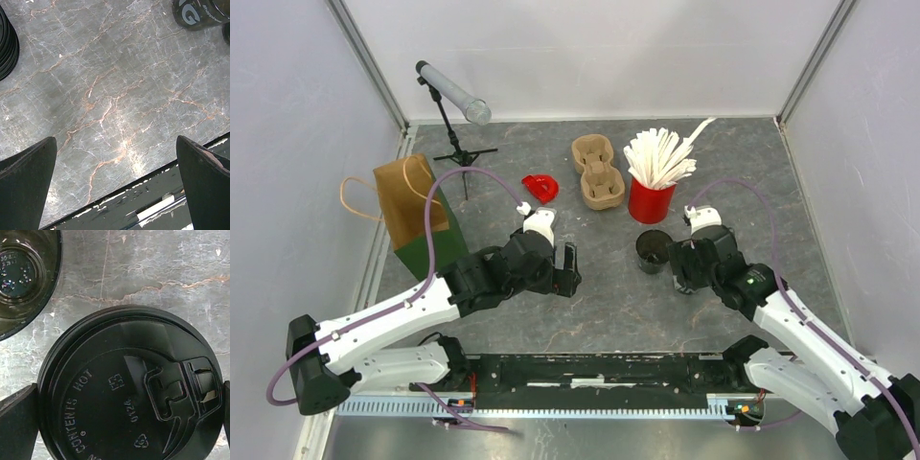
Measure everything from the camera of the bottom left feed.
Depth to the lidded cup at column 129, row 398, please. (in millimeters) 136 millimeters, roughly.
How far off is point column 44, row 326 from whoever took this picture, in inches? Point column 44, row 326 sits about 9.3 inches away.
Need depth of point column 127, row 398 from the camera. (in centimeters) Maybe 13.5 centimeters.
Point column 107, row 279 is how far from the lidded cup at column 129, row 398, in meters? It's about 0.123 meters.
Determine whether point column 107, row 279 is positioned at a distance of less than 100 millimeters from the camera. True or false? False.
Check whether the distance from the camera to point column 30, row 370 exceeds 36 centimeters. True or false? False.
